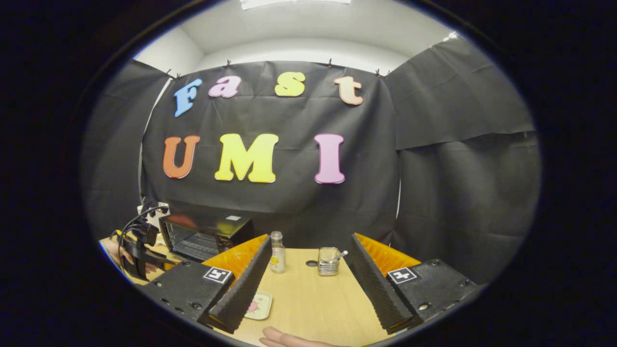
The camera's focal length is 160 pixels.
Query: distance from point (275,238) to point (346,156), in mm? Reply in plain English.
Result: The real-world distance between point (275,238) and point (346,156) is approximately 602 millimeters.
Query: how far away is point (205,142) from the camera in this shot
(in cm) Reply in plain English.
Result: Along the camera's viewing axis, point (205,142) is 76.1 centimeters out.
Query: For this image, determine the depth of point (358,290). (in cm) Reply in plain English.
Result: Point (358,290) appears at a camera distance of 34.5 centimeters.
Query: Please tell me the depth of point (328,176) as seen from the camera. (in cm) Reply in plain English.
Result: Point (328,176) sits 82.0 centimeters from the camera.
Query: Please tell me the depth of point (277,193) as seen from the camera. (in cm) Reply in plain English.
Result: The camera sees point (277,193) at a depth of 79.1 centimeters.
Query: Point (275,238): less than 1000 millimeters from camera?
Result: yes
